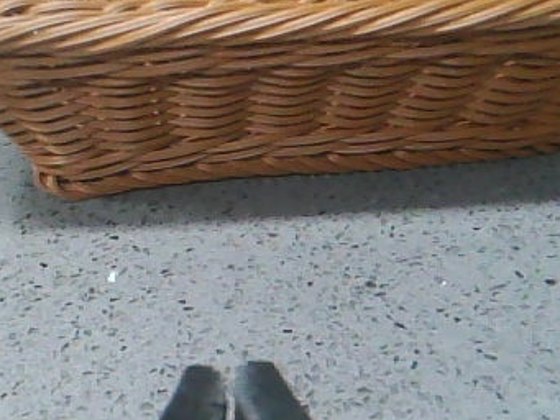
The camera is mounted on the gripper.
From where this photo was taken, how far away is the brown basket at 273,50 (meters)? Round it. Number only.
0.20

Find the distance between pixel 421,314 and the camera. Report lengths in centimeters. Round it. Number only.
20

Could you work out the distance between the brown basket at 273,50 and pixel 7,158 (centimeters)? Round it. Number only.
12

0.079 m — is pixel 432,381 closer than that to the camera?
No

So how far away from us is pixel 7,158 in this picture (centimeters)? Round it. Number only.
27

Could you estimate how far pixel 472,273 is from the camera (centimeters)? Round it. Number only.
21

